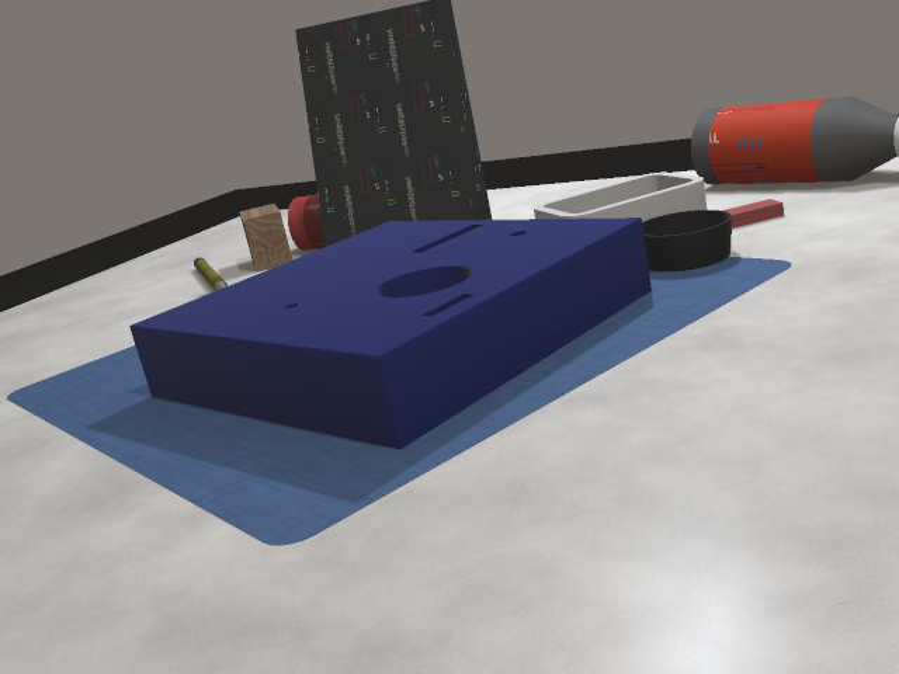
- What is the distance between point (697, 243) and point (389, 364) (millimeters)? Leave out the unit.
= 235
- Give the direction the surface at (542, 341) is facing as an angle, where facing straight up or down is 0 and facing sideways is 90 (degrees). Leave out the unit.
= 90
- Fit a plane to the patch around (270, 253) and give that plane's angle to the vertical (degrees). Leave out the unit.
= 0
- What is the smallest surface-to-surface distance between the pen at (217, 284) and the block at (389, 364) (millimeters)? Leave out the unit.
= 136
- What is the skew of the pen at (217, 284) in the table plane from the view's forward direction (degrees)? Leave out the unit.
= 18
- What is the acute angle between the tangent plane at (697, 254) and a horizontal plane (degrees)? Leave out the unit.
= 82
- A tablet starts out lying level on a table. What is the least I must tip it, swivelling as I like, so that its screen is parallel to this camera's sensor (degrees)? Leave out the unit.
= 72
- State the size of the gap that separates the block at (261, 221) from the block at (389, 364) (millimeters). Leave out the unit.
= 158
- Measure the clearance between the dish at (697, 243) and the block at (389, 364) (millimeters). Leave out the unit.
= 30
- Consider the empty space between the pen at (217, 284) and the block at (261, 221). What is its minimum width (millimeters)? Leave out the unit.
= 30
